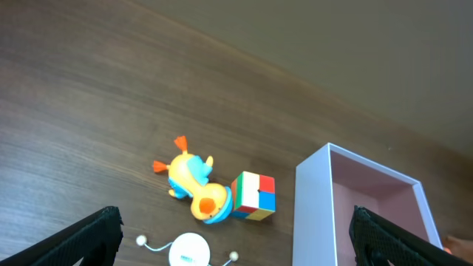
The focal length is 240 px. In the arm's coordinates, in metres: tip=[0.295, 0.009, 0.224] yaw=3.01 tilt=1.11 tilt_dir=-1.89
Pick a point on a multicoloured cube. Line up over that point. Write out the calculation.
Multicoloured cube: pixel (253, 191)
Spot straight below the gripper: below the picture
Offset right in the picture ≈ 0.099 m
Offset up in the picture ≈ 0.095 m
Picture right, in the arm's axes = (cos(yaw), sin(yaw)) = (cos(3.01), sin(3.01)) = (-0.991, 0.131)
Picture up, in the arm's axes = (-sin(yaw), cos(yaw)) = (-0.131, -0.991)
Move = offset right × picture right + offset up × picture up = 0.099 × (-0.991, 0.131) + 0.095 × (-0.131, -0.991) = (-0.111, -0.081) m
New position = tip + move = (0.295, 0.009) + (-0.111, -0.081) = (0.184, -0.072) m
Length of the move = √((-0.111)² + (-0.081)²) = 0.137 m
Lined up already (within 0.02 m)? 0.137 ≥ 0.02, so no
